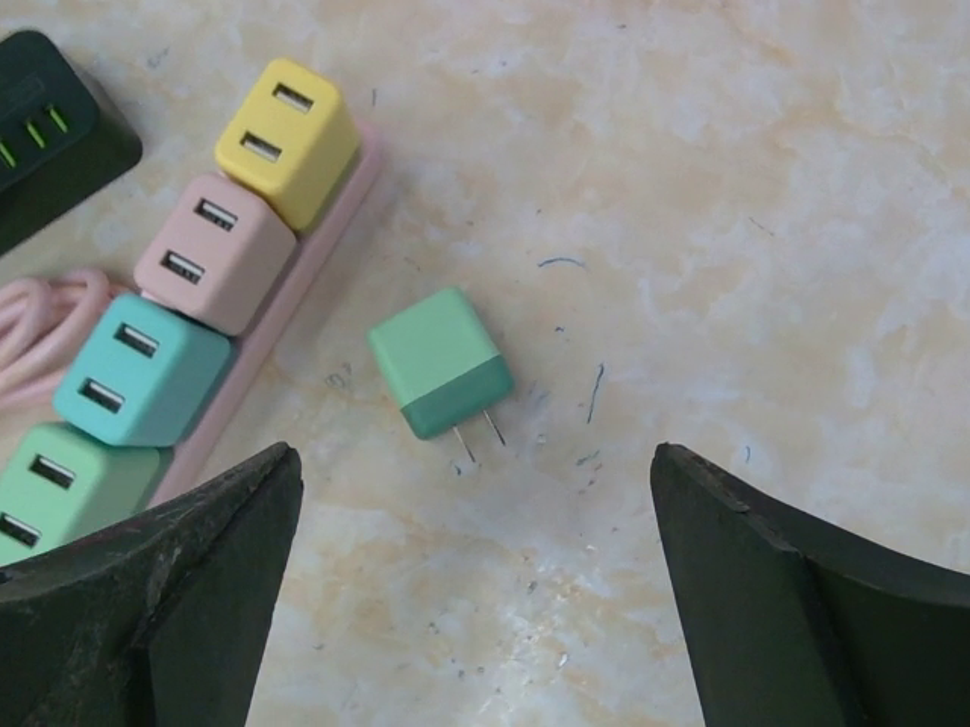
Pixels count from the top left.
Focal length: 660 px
Would the black power strip sit on the right once the photo is rotated through 180 degrees?
yes
When the black power strip is spotted after the plug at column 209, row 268 during a straight side-to-side glance across the photo, toward which side, left or right, is the glance moving?
left
Reading the photo as a north-up map, which of the plug or the black power strip would you reach first when walking in from its northern edge?
the black power strip
Which edge of the photo, right or left, is the plug nearer to?
left
